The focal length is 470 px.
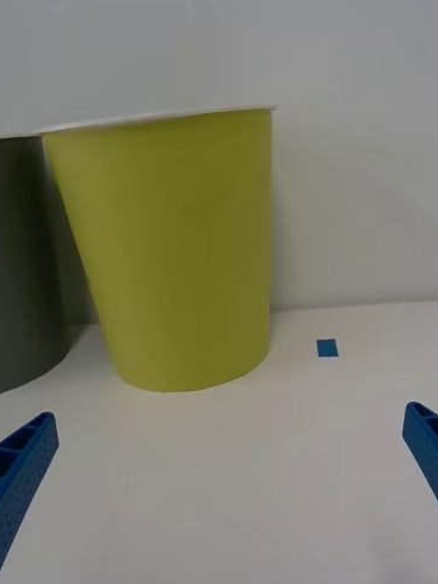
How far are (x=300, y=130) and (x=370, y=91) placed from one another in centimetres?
8.0

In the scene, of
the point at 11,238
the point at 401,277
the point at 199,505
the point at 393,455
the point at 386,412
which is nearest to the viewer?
the point at 199,505

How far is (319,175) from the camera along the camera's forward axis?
507 mm

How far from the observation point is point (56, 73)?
0.482 m

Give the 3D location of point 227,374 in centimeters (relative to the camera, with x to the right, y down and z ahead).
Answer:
(0.8, 7.4, 41.9)

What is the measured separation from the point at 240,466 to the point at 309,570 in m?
0.088

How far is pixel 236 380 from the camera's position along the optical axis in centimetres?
42.2

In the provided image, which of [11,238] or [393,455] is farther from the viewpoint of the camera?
[11,238]

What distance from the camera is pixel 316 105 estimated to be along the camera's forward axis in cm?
47.9

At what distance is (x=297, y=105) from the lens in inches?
18.90

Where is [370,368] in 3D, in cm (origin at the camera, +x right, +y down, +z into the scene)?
(13.5, 6.9, 41.5)

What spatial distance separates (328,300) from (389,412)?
0.225 meters

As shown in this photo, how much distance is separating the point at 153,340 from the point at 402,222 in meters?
0.314

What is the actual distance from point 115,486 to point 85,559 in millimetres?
55

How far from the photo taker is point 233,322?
15.85 inches

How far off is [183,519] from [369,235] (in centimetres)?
37.4

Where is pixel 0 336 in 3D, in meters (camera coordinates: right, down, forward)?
(-0.200, 0.041, 0.432)

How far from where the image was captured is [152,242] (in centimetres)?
35.8

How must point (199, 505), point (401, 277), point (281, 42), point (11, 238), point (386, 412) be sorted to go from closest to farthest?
1. point (199, 505)
2. point (386, 412)
3. point (11, 238)
4. point (281, 42)
5. point (401, 277)

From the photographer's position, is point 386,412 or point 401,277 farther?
point 401,277

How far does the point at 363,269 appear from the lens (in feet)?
1.786

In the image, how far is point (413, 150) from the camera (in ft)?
1.611

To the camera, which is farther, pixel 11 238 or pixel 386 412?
pixel 11 238
